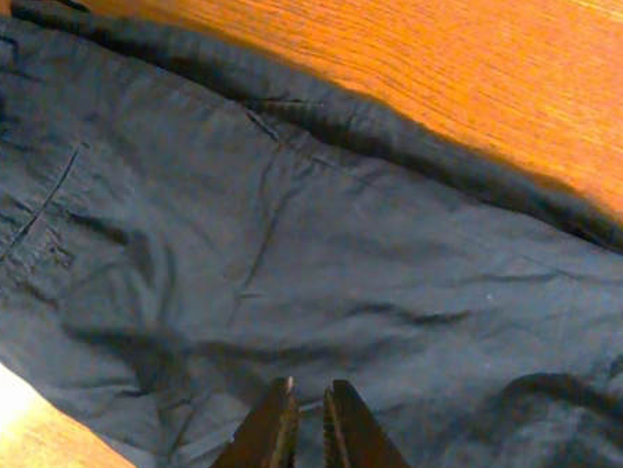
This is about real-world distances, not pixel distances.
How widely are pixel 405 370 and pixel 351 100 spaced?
0.17 m

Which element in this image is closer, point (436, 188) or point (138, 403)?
point (436, 188)

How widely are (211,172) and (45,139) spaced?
11.8 cm

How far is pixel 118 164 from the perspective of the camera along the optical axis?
0.29 meters

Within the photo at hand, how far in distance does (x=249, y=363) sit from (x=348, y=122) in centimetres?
16.8

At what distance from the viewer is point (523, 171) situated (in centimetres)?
27.7

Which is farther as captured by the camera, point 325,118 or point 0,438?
point 0,438

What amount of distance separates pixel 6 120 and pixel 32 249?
0.294ft

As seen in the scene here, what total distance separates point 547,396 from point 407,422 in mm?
87

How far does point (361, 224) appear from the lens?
283 millimetres

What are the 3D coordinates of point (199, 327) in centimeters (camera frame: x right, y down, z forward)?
(-7.5, 6.2, 29.9)

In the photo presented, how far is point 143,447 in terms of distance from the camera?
0.30 meters

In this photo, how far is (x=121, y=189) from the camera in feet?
0.98

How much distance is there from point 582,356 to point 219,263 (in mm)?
233

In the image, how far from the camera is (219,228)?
0.29 meters

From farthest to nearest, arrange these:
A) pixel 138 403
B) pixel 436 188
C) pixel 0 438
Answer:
pixel 0 438 → pixel 138 403 → pixel 436 188

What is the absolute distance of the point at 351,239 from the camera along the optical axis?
28.4cm

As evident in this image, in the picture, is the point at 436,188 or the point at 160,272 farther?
the point at 160,272

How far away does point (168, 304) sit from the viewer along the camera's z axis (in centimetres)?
29.9

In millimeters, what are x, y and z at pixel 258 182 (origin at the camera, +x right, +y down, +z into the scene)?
(-34, -33, 287)

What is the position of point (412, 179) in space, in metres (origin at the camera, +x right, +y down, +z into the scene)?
(0.062, -0.033, 0.276)

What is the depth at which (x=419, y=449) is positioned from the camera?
0.927 feet

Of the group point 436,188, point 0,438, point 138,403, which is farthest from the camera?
point 0,438
